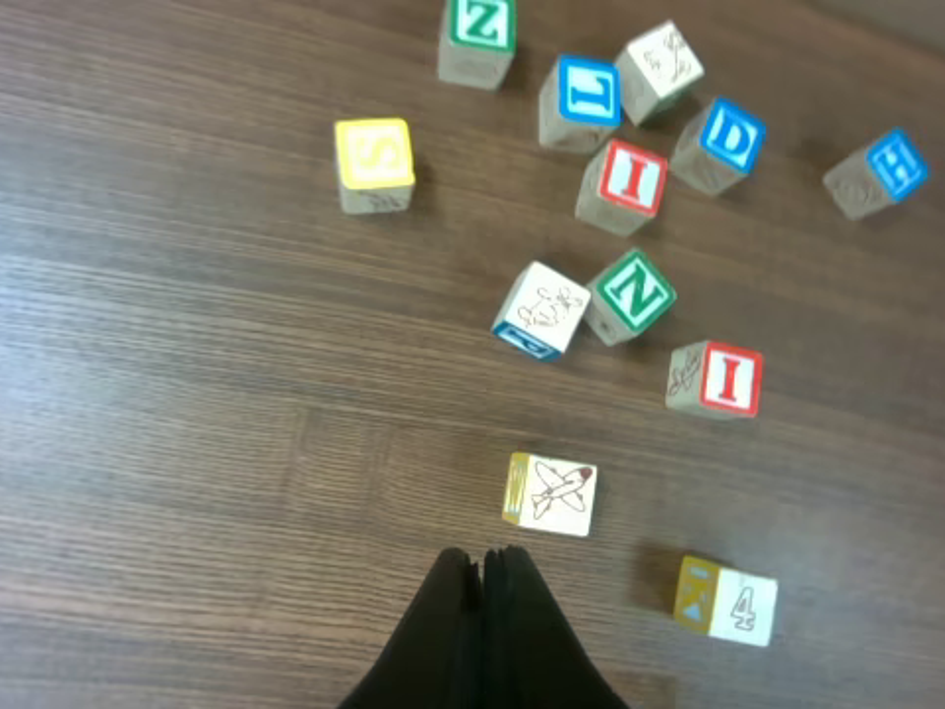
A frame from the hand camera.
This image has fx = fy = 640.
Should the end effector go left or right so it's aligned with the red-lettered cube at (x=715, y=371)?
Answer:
Right
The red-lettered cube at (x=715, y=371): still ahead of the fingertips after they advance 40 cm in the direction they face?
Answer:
No
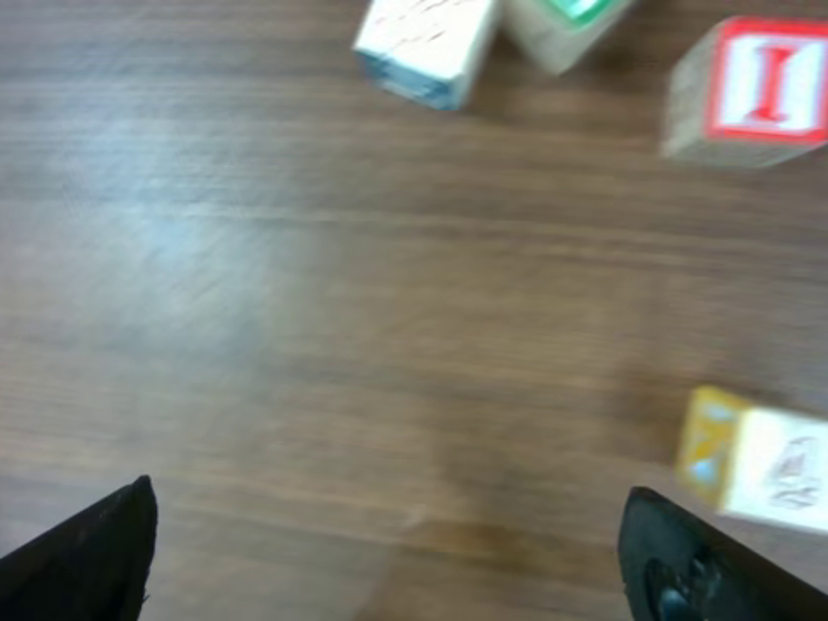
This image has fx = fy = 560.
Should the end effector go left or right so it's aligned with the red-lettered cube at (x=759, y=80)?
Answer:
Right
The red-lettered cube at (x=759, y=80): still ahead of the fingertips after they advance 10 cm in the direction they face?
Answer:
No
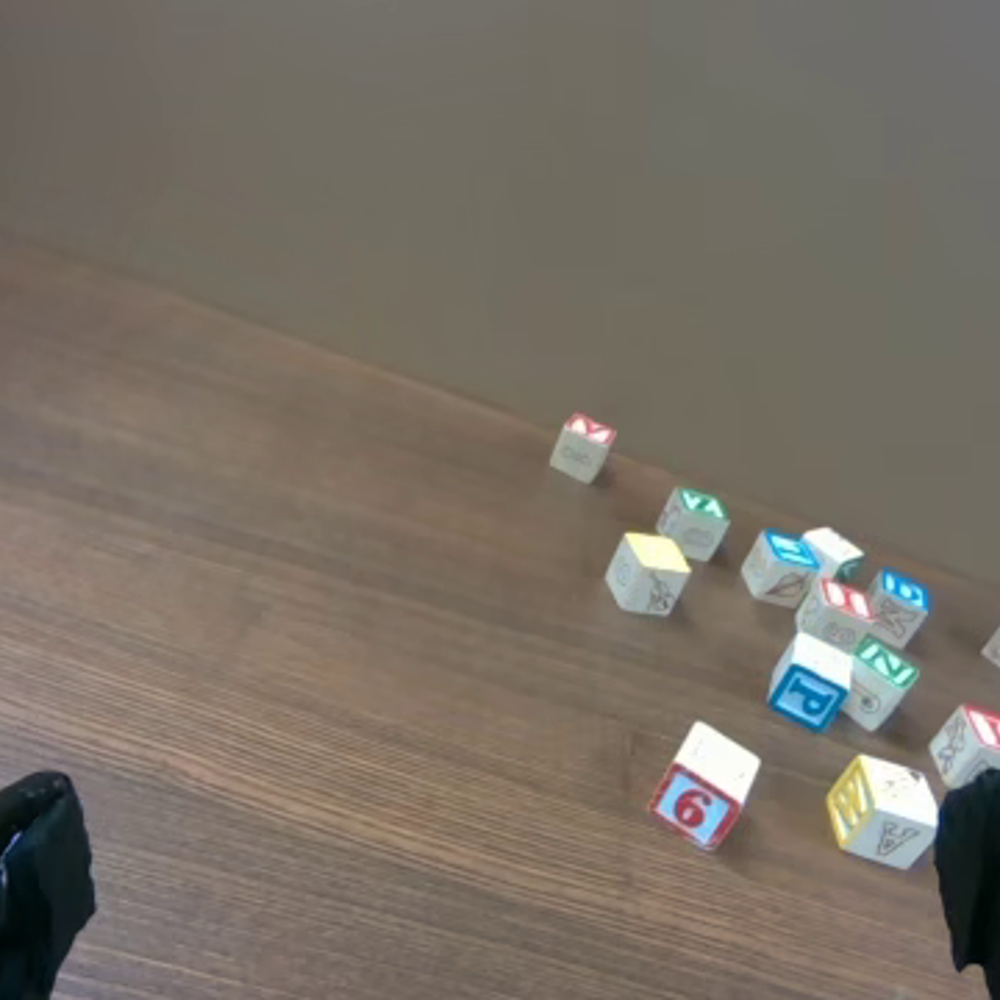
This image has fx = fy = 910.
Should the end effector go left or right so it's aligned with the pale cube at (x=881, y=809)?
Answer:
Right
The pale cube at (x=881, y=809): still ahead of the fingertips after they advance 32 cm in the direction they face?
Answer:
No
